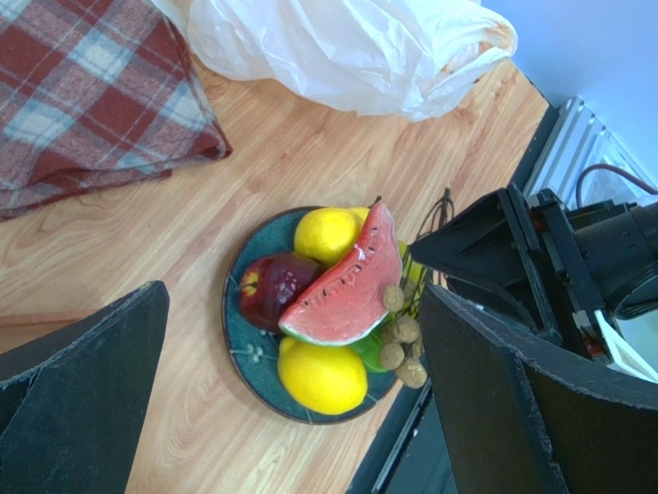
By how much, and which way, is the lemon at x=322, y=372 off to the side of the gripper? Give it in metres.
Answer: 0.023 m right
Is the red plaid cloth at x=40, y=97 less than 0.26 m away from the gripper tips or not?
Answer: no
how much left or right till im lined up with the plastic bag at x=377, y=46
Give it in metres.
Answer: 0.056 m right
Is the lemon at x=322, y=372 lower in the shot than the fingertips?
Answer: yes
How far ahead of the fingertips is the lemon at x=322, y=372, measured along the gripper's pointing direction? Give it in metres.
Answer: around 0.089 m
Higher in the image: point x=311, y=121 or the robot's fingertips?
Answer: point x=311, y=121
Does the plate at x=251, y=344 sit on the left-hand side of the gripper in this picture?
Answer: yes
